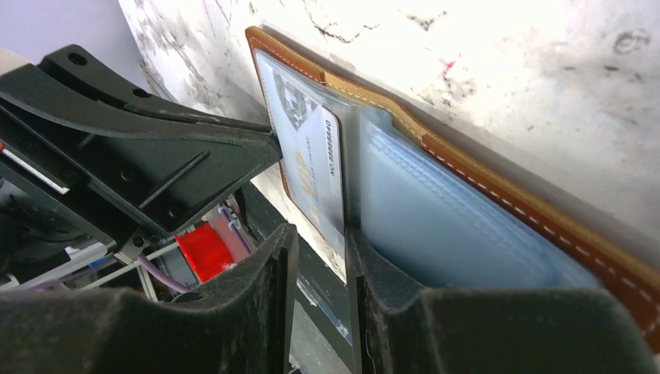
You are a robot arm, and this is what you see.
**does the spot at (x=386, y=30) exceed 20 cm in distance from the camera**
nope

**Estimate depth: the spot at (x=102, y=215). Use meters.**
approximately 0.173 m

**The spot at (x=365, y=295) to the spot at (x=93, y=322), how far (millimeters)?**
approximately 52 mm

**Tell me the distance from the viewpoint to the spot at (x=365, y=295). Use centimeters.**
approximately 7.3 cm

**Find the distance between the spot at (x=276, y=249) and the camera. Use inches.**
approximately 4.3 in

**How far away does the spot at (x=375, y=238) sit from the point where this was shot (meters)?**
approximately 0.123 m

